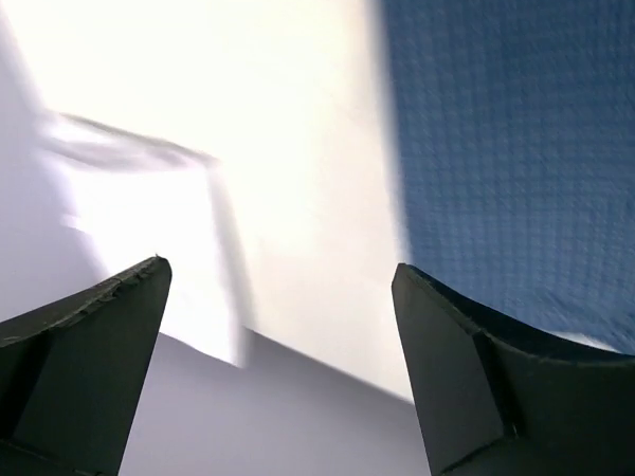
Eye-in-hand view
Can you see if the blue cloth @ (519,127) is left of the fingertips? Reply YES or NO.

NO

Please tell me the depth of the blue cloth @ (519,127) as seen from the camera.

It's roughly 19.6 centimetres from the lens.

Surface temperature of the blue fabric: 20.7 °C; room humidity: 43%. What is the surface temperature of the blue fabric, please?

20.7 °C

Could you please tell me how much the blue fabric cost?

Sorry, the photo can't show that.

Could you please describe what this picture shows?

It is a blurry, tilted view past two dark gripper fingers, showing a blue textured cloth on a pale surface, with a bright white shape to the left and grey areas around it.

